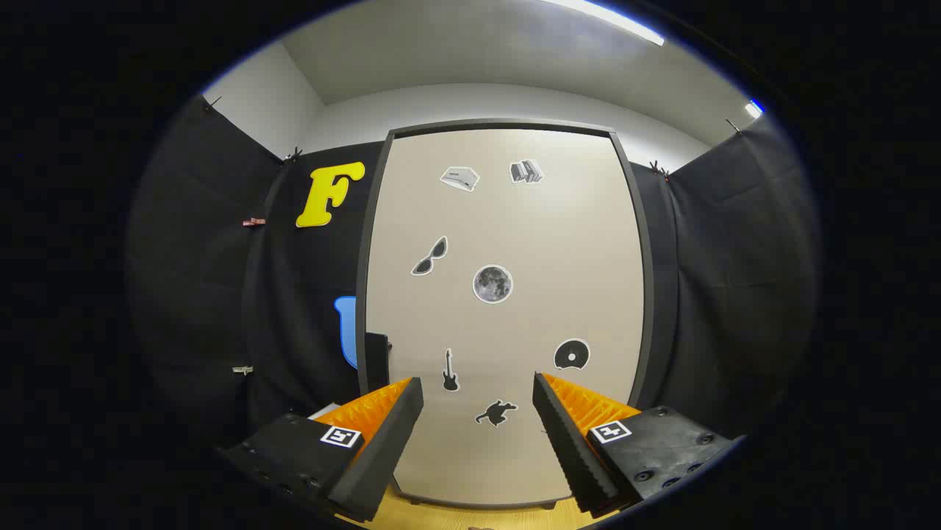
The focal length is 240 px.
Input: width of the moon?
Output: 44 mm or so.
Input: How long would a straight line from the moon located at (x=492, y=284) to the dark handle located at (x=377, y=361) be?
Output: Just about 177 mm.
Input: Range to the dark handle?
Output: The depth is 261 mm.
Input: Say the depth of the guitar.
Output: It's about 253 mm away.
